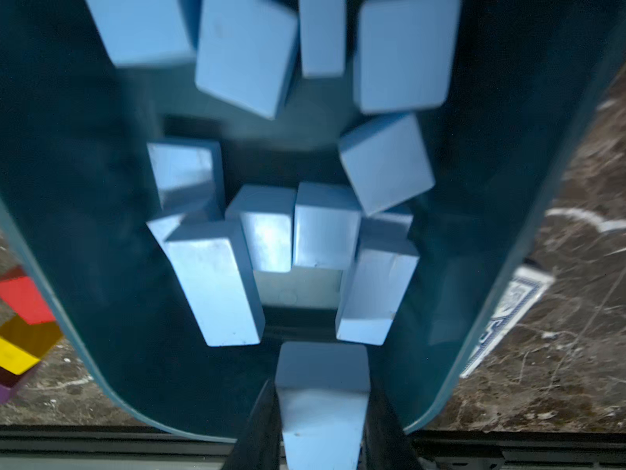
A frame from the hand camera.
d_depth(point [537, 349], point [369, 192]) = 3.4 inches
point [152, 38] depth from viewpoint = 3.5 inches
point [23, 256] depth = 3.6 inches
